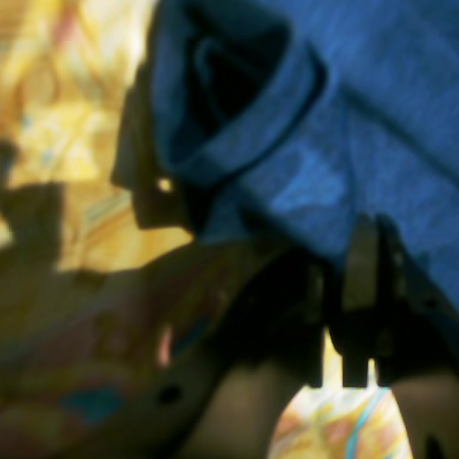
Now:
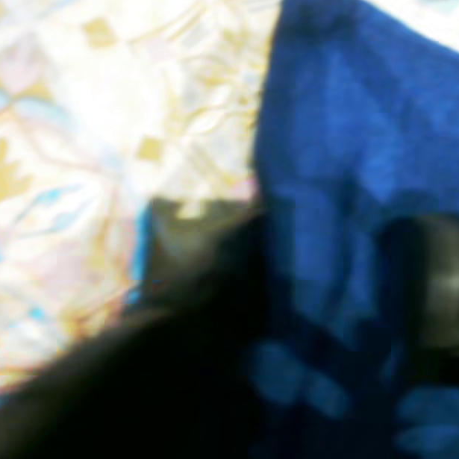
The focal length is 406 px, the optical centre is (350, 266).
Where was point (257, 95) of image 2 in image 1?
out of view
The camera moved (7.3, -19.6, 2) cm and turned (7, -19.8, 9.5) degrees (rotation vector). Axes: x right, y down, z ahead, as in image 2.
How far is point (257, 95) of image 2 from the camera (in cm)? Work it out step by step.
Match in image 1: out of view, so can't triangulate
Depth: about 10.2 cm
